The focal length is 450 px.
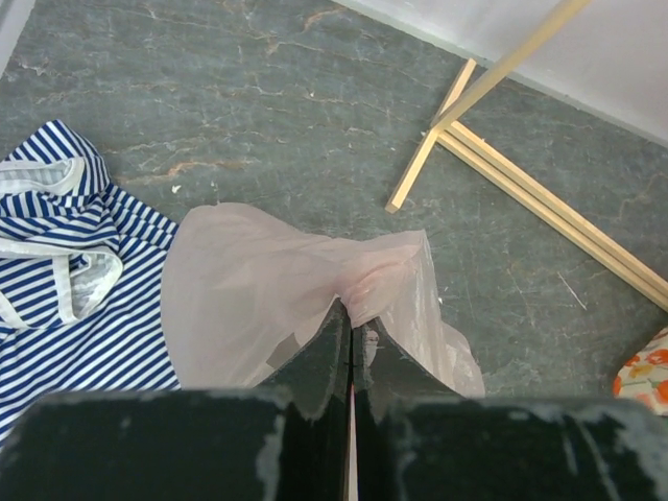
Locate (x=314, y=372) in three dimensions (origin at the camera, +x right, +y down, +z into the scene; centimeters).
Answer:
(-0.4, 2.4, 8.8)

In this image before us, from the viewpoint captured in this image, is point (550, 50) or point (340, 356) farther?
point (550, 50)

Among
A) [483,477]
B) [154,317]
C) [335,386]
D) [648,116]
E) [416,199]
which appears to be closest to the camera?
[483,477]

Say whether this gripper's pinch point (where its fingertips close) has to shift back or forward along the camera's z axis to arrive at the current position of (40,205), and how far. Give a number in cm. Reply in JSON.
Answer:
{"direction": "forward", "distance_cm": 25.8}

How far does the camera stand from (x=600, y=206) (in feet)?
2.241

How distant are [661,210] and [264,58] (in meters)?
0.680

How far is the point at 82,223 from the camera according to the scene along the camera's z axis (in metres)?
0.415

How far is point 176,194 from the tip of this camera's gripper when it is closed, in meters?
0.389

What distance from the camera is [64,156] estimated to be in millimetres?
410

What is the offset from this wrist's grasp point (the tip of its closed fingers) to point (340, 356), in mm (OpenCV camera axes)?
(-5, 4, -52)

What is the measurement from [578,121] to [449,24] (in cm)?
26.8

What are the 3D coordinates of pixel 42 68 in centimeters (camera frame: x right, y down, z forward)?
(-29.8, -18.7, 47.6)

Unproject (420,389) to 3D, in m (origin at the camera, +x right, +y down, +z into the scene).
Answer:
(0.015, 0.024, 0.078)

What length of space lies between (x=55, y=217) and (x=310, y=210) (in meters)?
0.250

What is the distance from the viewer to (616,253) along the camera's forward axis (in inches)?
24.37

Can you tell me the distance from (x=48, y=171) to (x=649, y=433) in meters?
0.474

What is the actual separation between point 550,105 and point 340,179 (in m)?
0.393

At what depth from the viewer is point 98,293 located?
1.419 ft

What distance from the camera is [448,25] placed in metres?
0.645

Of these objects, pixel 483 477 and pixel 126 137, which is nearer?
pixel 483 477

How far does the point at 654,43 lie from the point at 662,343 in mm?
418

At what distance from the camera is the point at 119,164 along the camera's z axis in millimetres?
478

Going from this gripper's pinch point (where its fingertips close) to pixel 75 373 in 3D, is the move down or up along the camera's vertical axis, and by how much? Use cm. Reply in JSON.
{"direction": "down", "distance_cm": 9.0}

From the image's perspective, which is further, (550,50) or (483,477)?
(550,50)

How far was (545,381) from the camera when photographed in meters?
0.578

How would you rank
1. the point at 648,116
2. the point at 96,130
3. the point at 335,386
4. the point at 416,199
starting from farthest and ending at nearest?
the point at 648,116 → the point at 416,199 → the point at 96,130 → the point at 335,386

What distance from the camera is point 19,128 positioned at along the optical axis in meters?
0.456
